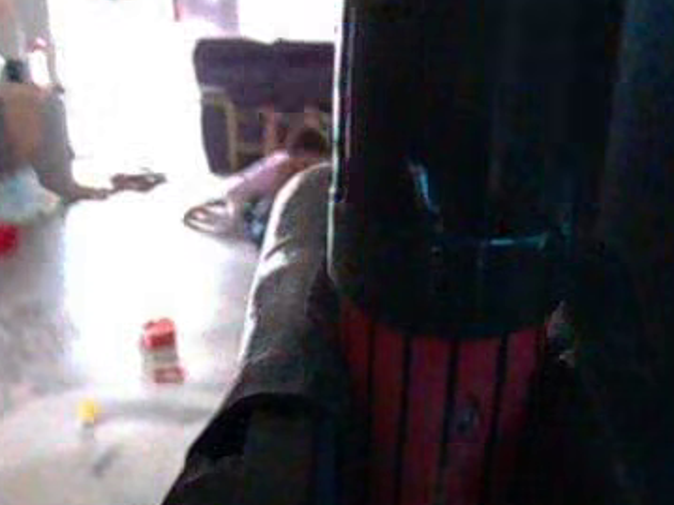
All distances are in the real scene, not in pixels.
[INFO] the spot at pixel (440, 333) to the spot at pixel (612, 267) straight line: 0.032 m
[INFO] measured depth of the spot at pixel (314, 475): 0.063 m
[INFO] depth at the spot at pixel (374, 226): 0.067 m
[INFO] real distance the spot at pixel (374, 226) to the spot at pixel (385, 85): 0.012 m
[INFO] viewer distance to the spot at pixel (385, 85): 0.063 m
